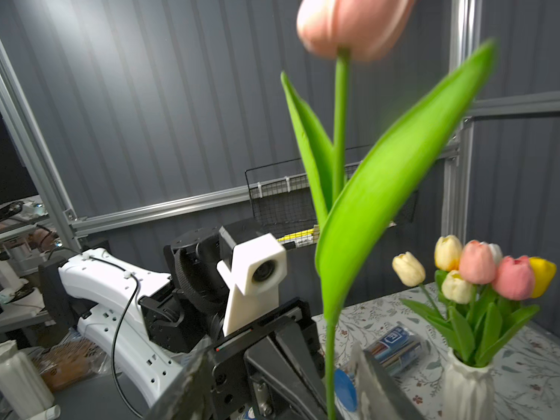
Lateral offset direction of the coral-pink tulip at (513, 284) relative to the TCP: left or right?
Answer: right
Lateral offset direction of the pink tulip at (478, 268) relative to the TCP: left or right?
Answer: right
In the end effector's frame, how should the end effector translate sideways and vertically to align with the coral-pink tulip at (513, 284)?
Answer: right: 0.245 meters, down: 0.091 meters
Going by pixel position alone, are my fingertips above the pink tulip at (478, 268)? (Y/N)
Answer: N
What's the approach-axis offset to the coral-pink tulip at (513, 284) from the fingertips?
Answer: 0.155 meters
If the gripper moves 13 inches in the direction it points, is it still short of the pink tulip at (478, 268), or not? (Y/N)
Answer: N
